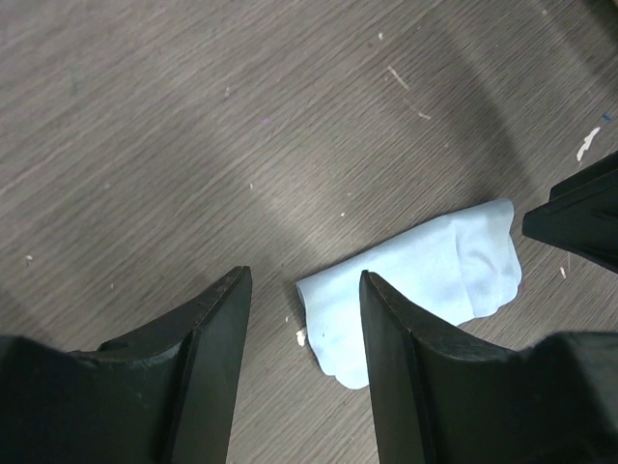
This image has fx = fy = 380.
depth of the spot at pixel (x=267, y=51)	19.4 cm
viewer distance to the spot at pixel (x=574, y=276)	25.7 cm
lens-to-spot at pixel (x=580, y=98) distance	25.8 cm
